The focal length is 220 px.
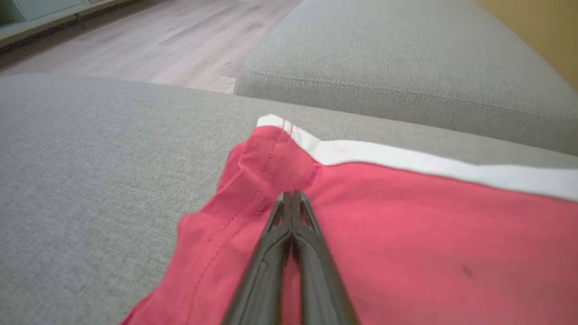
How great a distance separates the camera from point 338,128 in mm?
182

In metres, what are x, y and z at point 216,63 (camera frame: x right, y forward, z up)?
(-0.387, 1.167, 0.621)

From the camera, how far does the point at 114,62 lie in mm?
1219

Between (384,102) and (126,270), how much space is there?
1.114 ft

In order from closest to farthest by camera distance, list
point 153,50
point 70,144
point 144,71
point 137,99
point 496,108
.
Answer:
point 70,144 → point 137,99 → point 496,108 → point 144,71 → point 153,50

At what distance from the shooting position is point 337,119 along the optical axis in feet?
0.639

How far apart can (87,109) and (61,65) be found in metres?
1.648

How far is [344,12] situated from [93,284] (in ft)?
1.849

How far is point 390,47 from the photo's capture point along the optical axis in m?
0.342

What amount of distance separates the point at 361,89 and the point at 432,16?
0.285 metres

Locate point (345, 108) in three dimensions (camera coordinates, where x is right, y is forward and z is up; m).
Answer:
(0.083, 0.333, 0.109)

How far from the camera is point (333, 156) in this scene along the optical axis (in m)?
0.143

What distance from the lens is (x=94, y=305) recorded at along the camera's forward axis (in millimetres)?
89

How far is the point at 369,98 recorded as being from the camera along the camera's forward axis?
32.1 centimetres

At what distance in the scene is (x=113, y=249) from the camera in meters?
0.106

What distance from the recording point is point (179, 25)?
5.321ft

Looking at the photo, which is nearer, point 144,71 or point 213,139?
point 213,139

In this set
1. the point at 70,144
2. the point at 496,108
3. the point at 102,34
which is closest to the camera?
the point at 70,144

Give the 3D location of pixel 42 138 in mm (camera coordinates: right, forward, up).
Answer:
(-199, 171, 34)

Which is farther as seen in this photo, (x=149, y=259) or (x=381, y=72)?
(x=381, y=72)

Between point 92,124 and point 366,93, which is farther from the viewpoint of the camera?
point 366,93

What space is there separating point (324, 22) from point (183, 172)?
42.2 cm

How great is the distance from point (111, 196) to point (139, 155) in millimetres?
37
